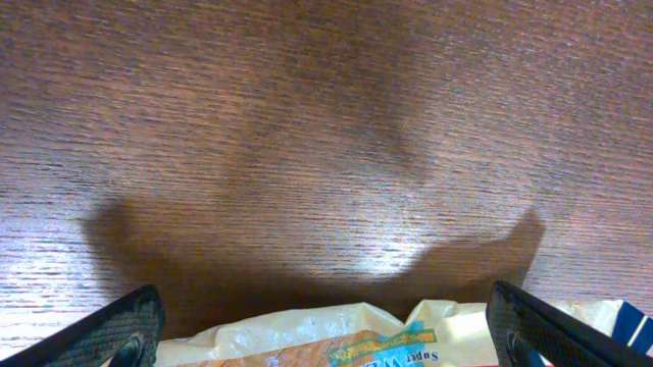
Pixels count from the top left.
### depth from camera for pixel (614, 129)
4.4 inches

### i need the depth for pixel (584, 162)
4.6 inches

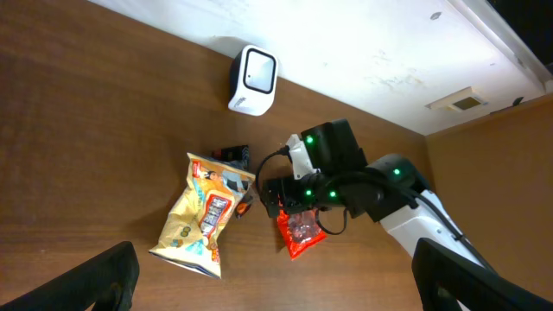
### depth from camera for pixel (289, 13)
21.6 inches

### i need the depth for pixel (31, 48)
16.9 inches

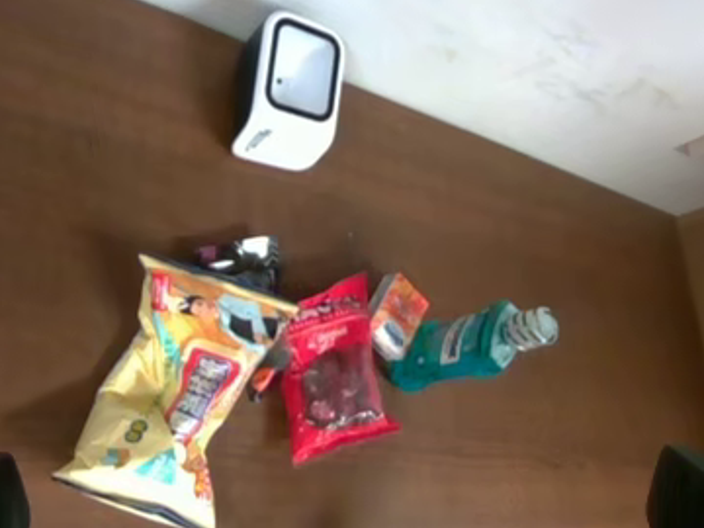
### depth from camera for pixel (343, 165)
26.9 inches

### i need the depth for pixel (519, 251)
32.5 inches

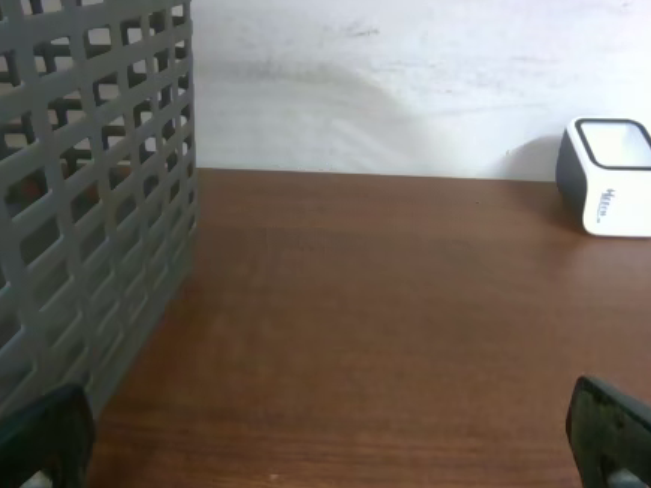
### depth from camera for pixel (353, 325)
14.7 inches

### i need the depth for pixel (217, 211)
21.3 inches

